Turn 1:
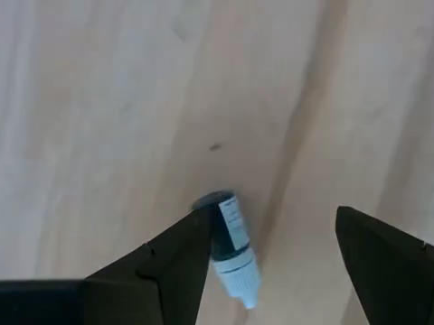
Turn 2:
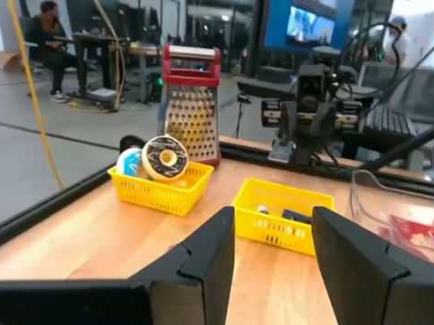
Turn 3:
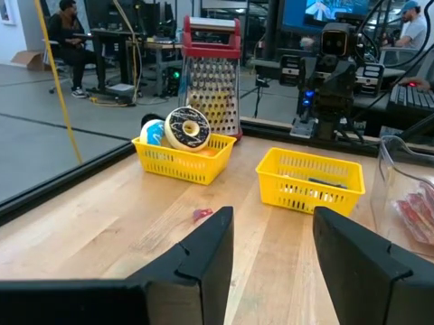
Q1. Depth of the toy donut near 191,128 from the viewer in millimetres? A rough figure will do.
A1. 528 millimeters

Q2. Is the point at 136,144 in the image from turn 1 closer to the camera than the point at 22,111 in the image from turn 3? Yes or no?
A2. yes

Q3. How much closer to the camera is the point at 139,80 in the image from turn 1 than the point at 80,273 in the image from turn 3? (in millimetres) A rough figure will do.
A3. 179 millimeters

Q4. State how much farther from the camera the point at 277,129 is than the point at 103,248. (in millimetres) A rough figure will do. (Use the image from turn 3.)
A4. 414 millimeters

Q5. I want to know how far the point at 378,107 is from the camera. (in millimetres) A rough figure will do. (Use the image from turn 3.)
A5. 848 millimeters

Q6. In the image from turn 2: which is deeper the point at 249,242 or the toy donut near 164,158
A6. the toy donut near 164,158

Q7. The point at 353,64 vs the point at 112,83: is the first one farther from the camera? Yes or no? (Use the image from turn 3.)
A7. no

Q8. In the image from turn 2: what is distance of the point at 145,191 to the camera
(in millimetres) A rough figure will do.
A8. 492 millimeters

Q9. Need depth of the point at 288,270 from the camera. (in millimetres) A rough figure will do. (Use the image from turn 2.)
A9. 386 millimeters

